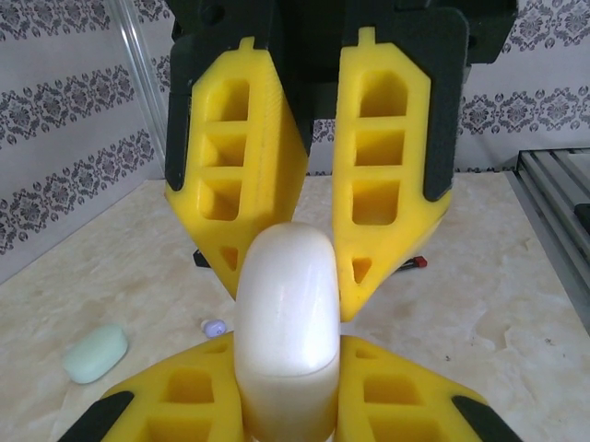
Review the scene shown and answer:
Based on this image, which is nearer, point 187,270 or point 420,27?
point 420,27

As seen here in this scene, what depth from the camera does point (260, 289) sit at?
0.066m

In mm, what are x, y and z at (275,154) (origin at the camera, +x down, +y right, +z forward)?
(-18, -4, 94)

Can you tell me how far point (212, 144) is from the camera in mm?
93

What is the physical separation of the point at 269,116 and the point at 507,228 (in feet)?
1.497

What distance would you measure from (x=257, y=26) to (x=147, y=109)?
791mm

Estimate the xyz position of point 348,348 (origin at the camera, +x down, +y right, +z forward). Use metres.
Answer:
(0.028, 0.013, 0.082)

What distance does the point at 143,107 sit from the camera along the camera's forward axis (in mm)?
788

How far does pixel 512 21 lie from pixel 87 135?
2.343 feet

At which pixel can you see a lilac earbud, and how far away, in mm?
(215, 326), 363 mm

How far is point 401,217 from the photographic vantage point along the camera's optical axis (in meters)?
0.079

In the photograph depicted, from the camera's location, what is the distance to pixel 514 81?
592mm

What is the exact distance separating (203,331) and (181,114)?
317 millimetres

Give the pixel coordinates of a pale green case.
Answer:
(95, 353)

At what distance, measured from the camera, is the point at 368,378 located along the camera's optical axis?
0.070 metres

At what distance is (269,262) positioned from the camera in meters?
0.068

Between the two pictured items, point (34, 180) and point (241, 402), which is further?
point (34, 180)

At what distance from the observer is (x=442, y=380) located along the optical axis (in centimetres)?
6.7

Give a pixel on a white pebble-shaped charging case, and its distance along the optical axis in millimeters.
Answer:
[286, 304], 64 millimeters

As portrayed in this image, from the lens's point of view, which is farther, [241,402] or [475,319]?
[475,319]
